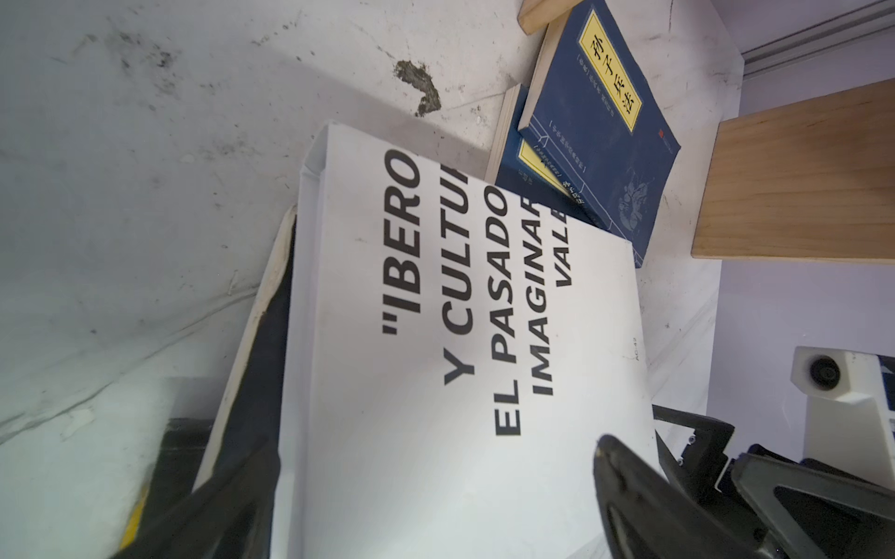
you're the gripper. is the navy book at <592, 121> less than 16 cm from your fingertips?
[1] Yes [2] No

2

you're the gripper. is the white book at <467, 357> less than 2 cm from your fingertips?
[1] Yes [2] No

2

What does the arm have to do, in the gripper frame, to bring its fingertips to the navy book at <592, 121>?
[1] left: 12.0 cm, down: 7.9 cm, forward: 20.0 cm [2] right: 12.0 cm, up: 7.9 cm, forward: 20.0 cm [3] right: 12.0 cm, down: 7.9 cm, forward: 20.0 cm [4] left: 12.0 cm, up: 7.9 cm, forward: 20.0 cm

2

